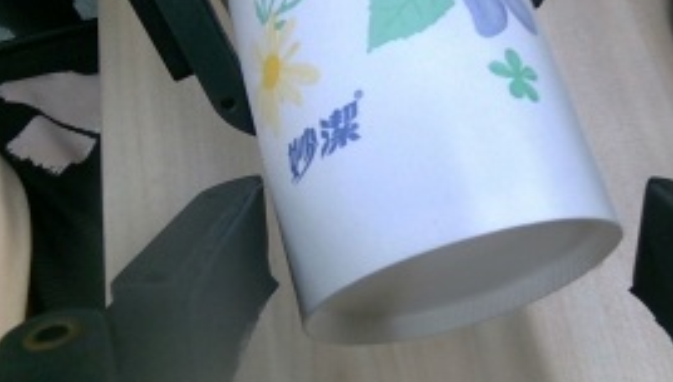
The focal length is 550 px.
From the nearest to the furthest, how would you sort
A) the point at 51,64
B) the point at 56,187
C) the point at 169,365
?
1. the point at 169,365
2. the point at 56,187
3. the point at 51,64

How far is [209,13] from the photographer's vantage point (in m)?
0.107

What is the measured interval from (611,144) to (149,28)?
0.437 feet

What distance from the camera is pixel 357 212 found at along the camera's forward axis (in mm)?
73

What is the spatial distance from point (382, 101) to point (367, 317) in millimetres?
40

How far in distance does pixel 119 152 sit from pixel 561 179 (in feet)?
0.531

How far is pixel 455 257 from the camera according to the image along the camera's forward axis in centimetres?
7.3

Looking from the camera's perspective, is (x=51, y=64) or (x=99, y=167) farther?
(x=51, y=64)

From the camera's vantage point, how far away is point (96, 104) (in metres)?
0.329

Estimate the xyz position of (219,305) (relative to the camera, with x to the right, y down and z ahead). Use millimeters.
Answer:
(-15, 15, 75)

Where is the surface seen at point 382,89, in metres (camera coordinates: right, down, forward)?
(0.007, -0.014, 0.074)

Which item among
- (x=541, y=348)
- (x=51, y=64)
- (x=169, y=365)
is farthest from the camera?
(x=51, y=64)

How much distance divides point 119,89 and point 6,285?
0.123 meters

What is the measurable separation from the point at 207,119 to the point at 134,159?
2.8cm

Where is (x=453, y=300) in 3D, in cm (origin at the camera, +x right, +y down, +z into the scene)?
(2.1, 2.0, 9.8)

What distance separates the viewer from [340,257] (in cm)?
7.4

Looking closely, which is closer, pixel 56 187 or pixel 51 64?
pixel 56 187

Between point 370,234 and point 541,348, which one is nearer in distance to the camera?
point 370,234

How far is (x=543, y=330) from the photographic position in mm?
151

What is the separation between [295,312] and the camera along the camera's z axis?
16.8 centimetres

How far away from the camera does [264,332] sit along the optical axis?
6.64 inches

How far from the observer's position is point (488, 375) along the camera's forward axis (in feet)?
0.497
